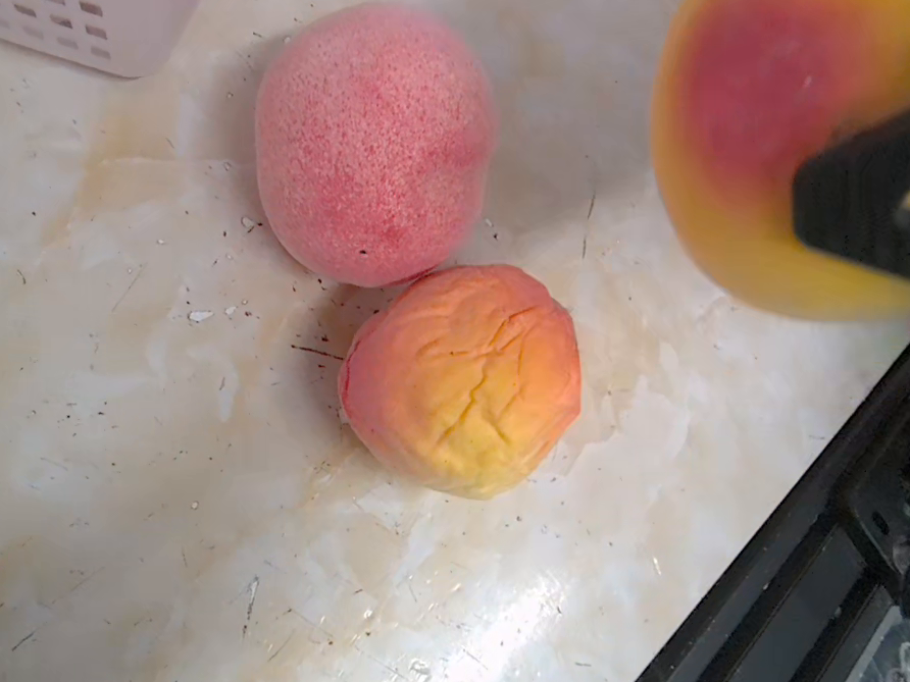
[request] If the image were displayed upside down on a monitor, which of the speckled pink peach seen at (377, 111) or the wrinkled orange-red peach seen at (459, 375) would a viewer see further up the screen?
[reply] the wrinkled orange-red peach
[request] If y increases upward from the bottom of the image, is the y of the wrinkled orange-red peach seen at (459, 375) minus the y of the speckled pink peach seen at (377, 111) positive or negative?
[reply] negative
